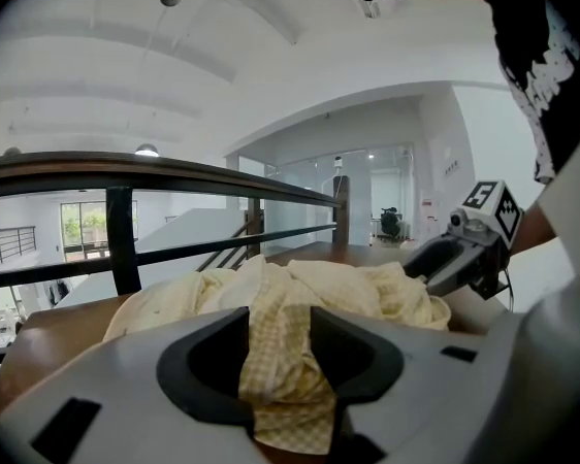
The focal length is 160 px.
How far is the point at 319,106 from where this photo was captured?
1.548 meters

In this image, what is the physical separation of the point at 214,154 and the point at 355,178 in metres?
3.169

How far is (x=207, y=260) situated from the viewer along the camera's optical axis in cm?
188.7

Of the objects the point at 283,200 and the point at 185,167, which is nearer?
the point at 185,167

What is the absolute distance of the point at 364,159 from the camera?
317.7 cm

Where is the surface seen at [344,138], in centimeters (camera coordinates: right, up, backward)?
(128.0, 217.4, -324.6)

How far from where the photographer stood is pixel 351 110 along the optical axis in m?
3.013

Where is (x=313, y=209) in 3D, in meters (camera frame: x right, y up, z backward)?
(0.609, 0.581, -4.042)

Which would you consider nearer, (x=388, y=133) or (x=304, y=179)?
(x=388, y=133)

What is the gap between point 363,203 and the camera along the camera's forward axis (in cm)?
333.1

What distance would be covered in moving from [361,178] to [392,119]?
59.43 inches

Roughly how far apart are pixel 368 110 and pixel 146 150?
4847 mm

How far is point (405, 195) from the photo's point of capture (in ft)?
10.989

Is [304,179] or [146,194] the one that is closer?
[304,179]

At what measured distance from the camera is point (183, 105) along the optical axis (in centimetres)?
264.3

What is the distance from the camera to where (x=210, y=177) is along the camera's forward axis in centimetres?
38.8

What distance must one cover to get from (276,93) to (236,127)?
0.947 metres
